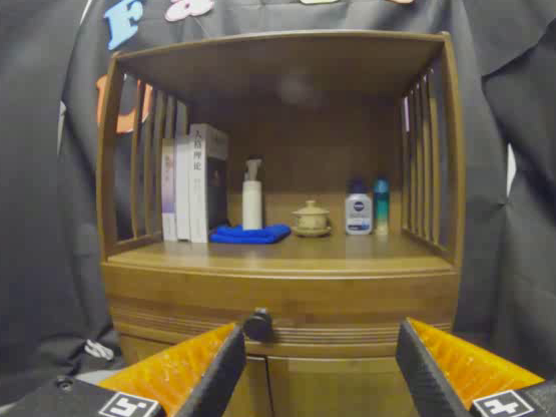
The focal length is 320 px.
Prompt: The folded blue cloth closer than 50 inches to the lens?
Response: Yes.

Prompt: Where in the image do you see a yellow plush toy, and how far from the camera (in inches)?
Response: Yellow plush toy not visible.

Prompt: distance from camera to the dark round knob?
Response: 15.0 inches.

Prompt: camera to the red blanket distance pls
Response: Not found.

